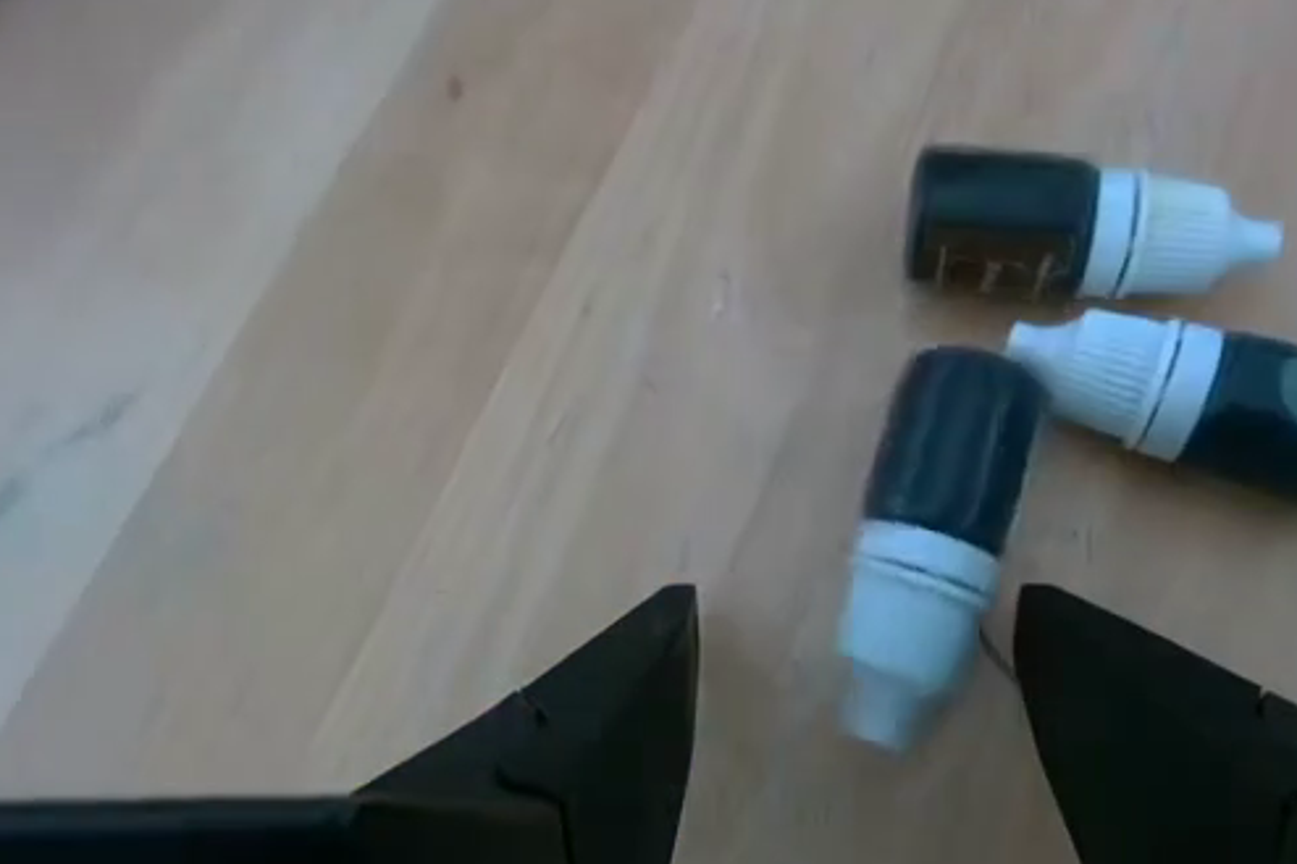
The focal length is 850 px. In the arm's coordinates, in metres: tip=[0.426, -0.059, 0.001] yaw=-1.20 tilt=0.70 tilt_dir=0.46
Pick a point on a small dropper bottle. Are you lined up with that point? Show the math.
Small dropper bottle: at (954, 455)
Where the gripper would land if lowered straight down: (855, 613)
Offset right in the image: about 0.012 m
Offset up in the image: about 0.017 m
Image right, in the arm's axes = (cos(yaw), sin(yaw)) = (cos(-1.20), sin(-1.20)) = (0.362, -0.932)
Image up, in the arm's axes = (-sin(yaw), cos(yaw)) = (0.932, 0.362)
Move = offset right * image right + offset up * image up = 0.012 * (0.362, -0.932) + 0.017 * (0.932, 0.362) = (0.020, -0.005) m
Goal = tip + move = (0.426, -0.059) + (0.020, -0.005) = (0.446, -0.064) m
Length of the move = sqrt(0.020^2 + (-0.005)^2) = 0.021 m
Lined up (within 0.02 m)? 0.021 >= 0.02, so no
